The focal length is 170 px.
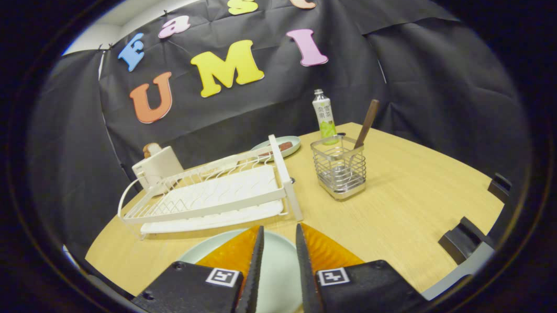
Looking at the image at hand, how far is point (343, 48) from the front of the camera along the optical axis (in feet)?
2.354

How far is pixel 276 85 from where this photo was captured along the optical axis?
0.783 meters

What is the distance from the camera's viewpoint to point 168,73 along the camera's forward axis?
26.92 inches

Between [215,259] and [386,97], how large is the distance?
1116mm

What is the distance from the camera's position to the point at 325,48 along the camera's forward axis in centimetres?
72.1

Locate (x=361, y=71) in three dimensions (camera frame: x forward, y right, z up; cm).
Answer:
(76.2, 47.7, 56.8)

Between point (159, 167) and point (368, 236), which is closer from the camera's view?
point (368, 236)

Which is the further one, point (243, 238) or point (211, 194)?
point (211, 194)

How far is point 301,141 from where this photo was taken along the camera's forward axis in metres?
0.738

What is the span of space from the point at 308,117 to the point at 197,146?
61.9cm

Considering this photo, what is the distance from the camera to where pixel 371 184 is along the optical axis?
0.304 metres

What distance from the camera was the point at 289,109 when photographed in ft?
2.705

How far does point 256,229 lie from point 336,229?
15.3cm

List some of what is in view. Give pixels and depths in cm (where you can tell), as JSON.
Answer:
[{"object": "brown-handled spoon", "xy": [368, 119]}, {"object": "small bottle", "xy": [324, 116], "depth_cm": 53.2}, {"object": "wooden table", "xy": [412, 212], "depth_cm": 19.1}, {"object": "wire basket", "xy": [342, 171]}, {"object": "white dish rack", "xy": [213, 197], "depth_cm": 42.0}, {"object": "pale green plate", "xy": [280, 275]}]

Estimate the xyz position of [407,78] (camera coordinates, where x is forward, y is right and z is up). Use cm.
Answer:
(60.3, 69.0, 49.3)

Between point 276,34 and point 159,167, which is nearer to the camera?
point 159,167

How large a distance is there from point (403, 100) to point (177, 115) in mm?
1270

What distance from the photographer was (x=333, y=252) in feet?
0.293
